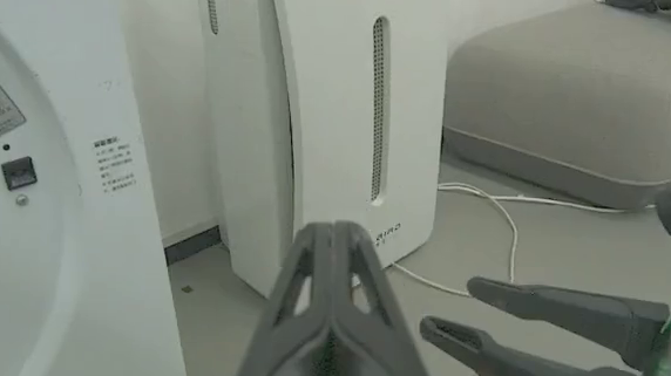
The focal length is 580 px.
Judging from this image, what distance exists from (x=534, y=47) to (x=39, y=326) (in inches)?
45.06

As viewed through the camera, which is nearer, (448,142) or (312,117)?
(312,117)

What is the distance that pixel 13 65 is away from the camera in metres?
0.41

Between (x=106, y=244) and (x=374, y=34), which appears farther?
(x=374, y=34)

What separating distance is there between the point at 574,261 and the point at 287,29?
728 millimetres

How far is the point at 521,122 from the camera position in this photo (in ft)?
4.19

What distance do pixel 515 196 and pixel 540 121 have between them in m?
0.18

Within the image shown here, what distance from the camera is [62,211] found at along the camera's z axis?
470mm

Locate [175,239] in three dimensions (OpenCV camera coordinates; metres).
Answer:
(-0.324, 0.105, 1.142)

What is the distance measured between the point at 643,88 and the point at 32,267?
1084 mm

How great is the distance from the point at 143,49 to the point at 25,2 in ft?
1.97

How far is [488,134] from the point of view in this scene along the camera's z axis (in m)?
1.34

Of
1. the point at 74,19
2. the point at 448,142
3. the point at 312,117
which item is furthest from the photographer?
the point at 448,142

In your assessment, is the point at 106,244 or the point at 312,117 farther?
the point at 312,117

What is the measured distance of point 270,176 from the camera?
35.76 inches

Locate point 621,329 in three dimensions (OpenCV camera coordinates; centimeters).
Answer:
(12.5, 6.3, 24.8)

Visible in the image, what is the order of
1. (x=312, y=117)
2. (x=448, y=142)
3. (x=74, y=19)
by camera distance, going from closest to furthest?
(x=74, y=19) → (x=312, y=117) → (x=448, y=142)

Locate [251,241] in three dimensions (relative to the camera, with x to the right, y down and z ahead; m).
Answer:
(-0.152, 0.097, 1.011)

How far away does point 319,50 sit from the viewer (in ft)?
2.53

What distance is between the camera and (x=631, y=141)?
114.1 cm

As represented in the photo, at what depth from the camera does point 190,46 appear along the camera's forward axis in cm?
102.3

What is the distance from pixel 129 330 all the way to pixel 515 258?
0.81 metres

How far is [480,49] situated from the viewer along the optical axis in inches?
51.87
